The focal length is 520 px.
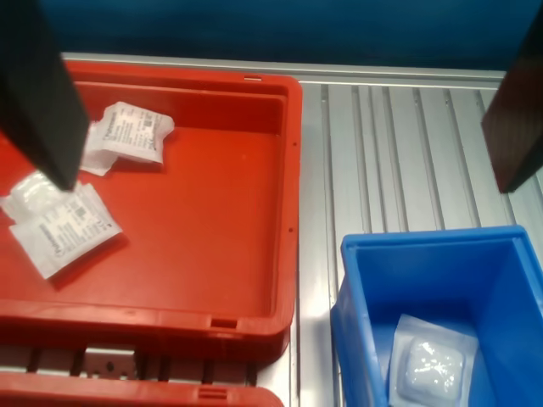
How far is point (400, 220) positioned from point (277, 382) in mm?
223

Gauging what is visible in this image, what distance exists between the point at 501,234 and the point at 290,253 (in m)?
0.17

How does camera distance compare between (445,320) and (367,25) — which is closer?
(445,320)

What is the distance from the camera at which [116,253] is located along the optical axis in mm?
533

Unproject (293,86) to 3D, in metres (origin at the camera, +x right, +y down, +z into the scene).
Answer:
(0.024, -0.123, 0.569)

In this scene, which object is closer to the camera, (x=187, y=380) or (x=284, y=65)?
(x=187, y=380)

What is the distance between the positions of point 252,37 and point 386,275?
0.41 metres

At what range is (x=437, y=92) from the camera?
0.68 meters

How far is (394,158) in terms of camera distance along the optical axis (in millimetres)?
621

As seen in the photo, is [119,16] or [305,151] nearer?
[305,151]

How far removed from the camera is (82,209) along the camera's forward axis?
0.53 m

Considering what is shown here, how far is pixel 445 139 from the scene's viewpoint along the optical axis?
640 millimetres

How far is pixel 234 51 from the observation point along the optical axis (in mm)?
729

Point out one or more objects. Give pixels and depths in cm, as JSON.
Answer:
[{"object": "packets", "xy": [59, 224], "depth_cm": 51.8}]

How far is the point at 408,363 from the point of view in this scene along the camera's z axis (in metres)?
0.46

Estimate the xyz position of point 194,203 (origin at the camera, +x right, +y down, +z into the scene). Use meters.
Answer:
(-0.085, 0.006, 0.572)

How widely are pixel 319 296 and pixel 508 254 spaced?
180 mm

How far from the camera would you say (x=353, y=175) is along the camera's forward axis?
0.60m
